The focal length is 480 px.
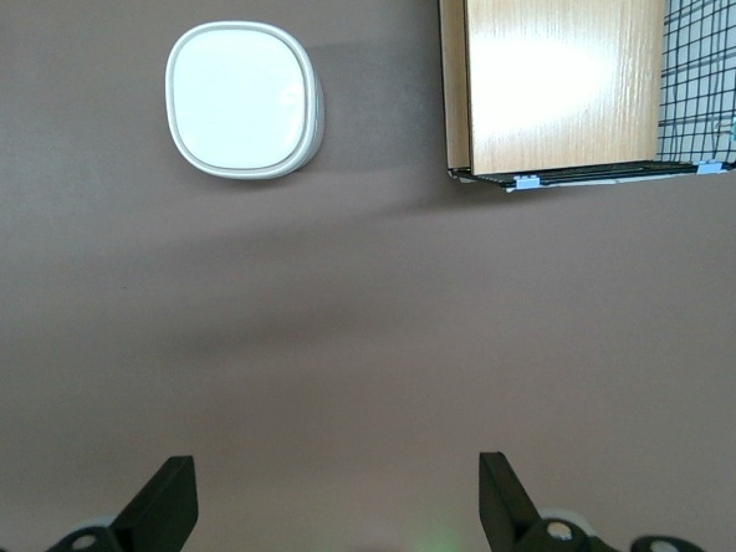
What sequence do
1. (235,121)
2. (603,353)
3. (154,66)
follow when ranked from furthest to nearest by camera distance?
(603,353) → (154,66) → (235,121)

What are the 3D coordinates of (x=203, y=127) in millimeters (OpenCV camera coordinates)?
(-145, -131, 423)

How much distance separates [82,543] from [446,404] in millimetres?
576

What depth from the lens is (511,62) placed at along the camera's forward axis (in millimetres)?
382

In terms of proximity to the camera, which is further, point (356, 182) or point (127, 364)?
point (127, 364)

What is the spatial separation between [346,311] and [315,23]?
0.333 meters

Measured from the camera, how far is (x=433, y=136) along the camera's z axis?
1.814ft

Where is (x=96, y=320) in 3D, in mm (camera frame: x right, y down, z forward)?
(-350, 57, 616)

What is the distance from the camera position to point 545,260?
0.585 metres

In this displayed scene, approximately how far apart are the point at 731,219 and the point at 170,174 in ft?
2.209

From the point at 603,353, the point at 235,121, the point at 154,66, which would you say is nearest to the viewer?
the point at 235,121

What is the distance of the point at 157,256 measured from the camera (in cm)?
59.4

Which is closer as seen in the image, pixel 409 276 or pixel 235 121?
pixel 235 121

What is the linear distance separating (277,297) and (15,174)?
0.344 metres

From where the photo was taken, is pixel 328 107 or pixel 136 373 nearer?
pixel 328 107

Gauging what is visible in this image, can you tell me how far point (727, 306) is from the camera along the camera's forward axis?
0.594 meters

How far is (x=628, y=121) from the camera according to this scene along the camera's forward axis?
1.282 ft

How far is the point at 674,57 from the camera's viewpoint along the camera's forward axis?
1.205 ft

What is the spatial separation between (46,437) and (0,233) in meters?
0.285

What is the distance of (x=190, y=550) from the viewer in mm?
699

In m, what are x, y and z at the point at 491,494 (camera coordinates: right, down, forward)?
(0.031, 0.055, 0.120)

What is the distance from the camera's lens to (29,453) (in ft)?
2.182

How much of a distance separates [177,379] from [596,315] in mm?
550
